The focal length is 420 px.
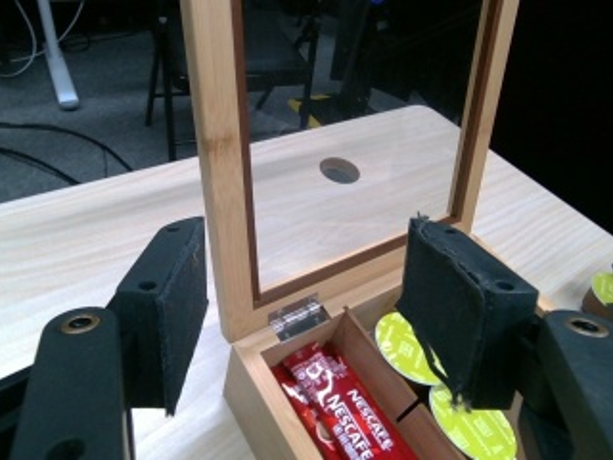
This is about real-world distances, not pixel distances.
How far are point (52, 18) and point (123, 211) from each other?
1.855 meters

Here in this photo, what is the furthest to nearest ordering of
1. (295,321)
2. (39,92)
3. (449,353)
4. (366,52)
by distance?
(39,92), (295,321), (366,52), (449,353)

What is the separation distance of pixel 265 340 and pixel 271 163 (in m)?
0.106

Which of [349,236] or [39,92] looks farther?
[39,92]

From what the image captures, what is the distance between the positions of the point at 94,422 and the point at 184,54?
1201 mm

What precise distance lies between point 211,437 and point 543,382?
25.4cm

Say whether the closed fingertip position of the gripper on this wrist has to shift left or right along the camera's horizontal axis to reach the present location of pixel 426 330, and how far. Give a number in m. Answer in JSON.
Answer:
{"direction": "right", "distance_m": 0.027}

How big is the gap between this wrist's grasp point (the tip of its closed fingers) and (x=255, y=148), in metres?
0.109

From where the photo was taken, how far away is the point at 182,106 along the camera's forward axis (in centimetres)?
167.0

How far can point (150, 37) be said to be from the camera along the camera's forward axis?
2.044 m

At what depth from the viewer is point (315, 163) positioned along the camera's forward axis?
0.790 feet

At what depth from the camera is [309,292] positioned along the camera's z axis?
0.271m

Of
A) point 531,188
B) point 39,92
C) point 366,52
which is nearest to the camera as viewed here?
point 366,52

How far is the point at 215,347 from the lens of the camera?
1.043 feet

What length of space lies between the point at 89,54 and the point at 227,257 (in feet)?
6.639

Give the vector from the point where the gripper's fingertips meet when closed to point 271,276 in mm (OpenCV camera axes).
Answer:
(-22, 21, 138)

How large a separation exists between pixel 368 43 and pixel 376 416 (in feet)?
0.722

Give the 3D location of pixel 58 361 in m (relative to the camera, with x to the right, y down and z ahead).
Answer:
(-0.035, 0.019, 0.056)

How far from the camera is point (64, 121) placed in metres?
1.440

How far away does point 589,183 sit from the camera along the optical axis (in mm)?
883

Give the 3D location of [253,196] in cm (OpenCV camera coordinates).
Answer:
(-2.9, -1.8, 22.1)

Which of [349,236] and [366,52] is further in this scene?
[349,236]

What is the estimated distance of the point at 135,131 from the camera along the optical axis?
1495 mm

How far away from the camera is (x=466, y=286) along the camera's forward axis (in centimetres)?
8.1

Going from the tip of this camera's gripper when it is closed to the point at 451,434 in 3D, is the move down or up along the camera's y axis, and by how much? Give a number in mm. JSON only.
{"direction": "down", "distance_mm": 105}

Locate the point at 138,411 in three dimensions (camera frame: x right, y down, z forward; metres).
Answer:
(-0.114, 0.123, 0.273)
